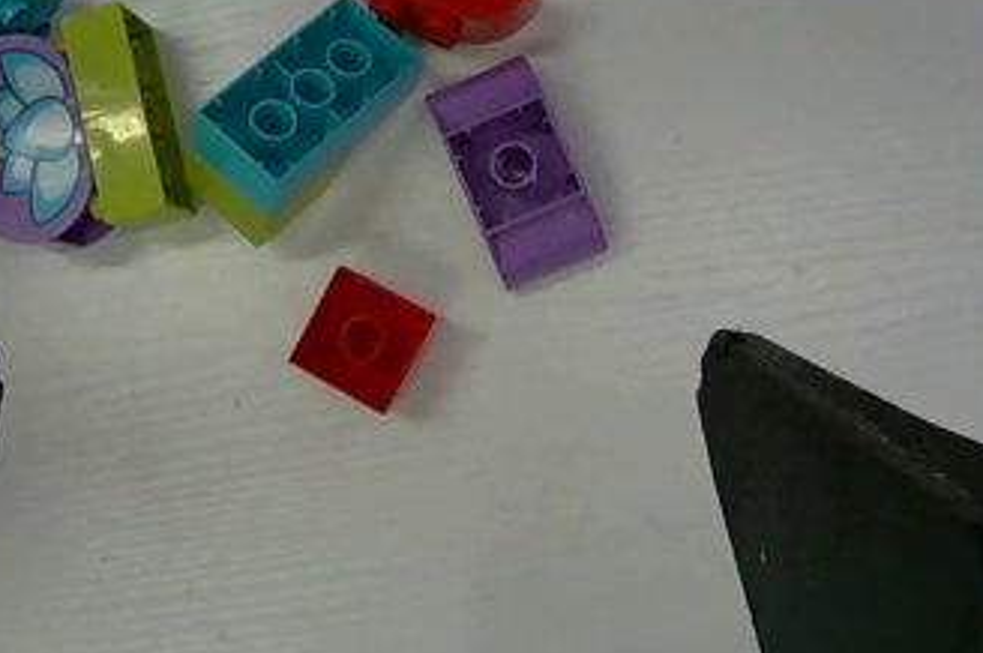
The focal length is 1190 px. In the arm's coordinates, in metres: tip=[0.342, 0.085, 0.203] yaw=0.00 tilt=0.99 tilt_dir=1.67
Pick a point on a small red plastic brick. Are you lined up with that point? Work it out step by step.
Small red plastic brick: at (361, 345)
Going straight down, the gripper lands at: (459, 352)
Error right in the picture ≈ -0.027 m
Error up in the picture ≈ 0.002 m
Picture right, in the arm's axes = (cos(yaw), sin(yaw)) = (cos(0.00), sin(0.00)) = (1.000, 0.000)
Picture up, in the arm's axes = (-sin(yaw), cos(yaw)) = (0.000, 1.000)
Move = error right × picture right + error up × picture up = -0.027 × (1.000, 0.000) + 0.002 × (0.000, 1.000) = (-0.027, 0.002) m
Goal = tip + move = (0.342, 0.085) + (-0.027, 0.002) = (0.315, 0.087) m
Length of the move = √((-0.027)² + 0.002²) = 0.027 m
Lined up (within 0.02 m)? 0.027 ≥ 0.02, so no
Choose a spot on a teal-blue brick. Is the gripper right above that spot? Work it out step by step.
Teal-blue brick: at (322, 91)
Going straight down, the gripper lands at: (459, 352)
Error right in the picture ≈ -0.036 m
Error up in the picture ≈ 0.073 m
Picture right, in the arm's axes = (cos(yaw), sin(yaw)) = (cos(0.00), sin(0.00)) = (1.000, 0.000)
Picture up, in the arm's axes = (-sin(yaw), cos(yaw)) = (0.000, 1.000)
Move = error right × picture right + error up × picture up = -0.036 × (1.000, 0.000) + 0.073 × (0.000, 1.000) = (-0.036, 0.073) m
Goal = tip + move = (0.342, 0.085) + (-0.036, 0.073) = (0.306, 0.158) m
Length of the move = √((-0.036)² + 0.073²) = 0.081 m
Lined up (within 0.02 m)? 0.081 ≥ 0.02, so no
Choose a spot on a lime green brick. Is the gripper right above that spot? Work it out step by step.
Lime green brick: at (115, 61)
Going straight down, the gripper lands at: (459, 352)
Error right in the picture ≈ -0.096 m
Error up in the picture ≈ 0.084 m
Picture right, in the arm's axes = (cos(yaw), sin(yaw)) = (cos(0.00), sin(0.00)) = (1.000, 0.000)
Picture up, in the arm's axes = (-sin(yaw), cos(yaw)) = (0.000, 1.000)
Move = error right × picture right + error up × picture up = -0.096 × (1.000, 0.000) + 0.084 × (0.000, 1.000) = (-0.096, 0.084) m
Goal = tip + move = (0.342, 0.085) + (-0.096, 0.084) = (0.246, 0.169) m
Length of the move = √((-0.096)² + 0.084²) = 0.128 m
Lined up (within 0.02 m)? 0.128 ≥ 0.02, so no
